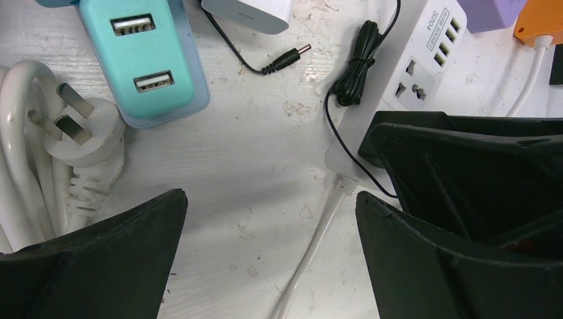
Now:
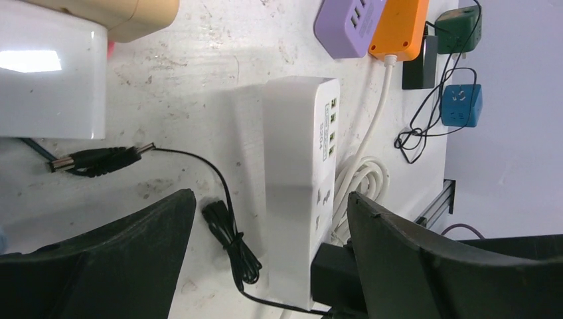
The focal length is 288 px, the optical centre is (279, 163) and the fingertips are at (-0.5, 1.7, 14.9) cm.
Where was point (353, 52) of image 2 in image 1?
[498, 20]
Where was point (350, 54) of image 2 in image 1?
[493, 25]
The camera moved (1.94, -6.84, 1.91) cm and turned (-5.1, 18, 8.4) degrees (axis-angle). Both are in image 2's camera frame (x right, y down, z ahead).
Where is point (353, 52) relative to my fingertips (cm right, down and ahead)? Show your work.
In image 1: (498, 20)
Lens distortion: small
Corrected for the turn = (498, 20) rotated by (5.1, -18, -8.4) degrees = (366, -10)
Shift in y = -10 - 52 = -62 px
Pixels from centre = -10 - 163 = -173 px
Depth = (focal length * move down - pixels from centre * move ahead) / shift = (288 * (-6.84) - (-173) * 1.91) / (-62) = (-1969.92 - (-330.43)) / (-62) = -1639.49 / (-62) = 26.4 cm
Right of the camera = (x - centre x) * depth / focal length = (353 - 279) * 26.4 / 288 = 6.8 cm
Down from the camera = (y - centre y) * depth / focal length = (52 - 163) * 26.4 / 288 = -10.2 cm
From the fingertips = (right, down, depth) - fingertips = (6.8, -10.2, 26.4) - (-0.5, 1.7, 14.9) = (7.3, -11.9, 11.5) cm
Would the fingertips close on that exact spot? no
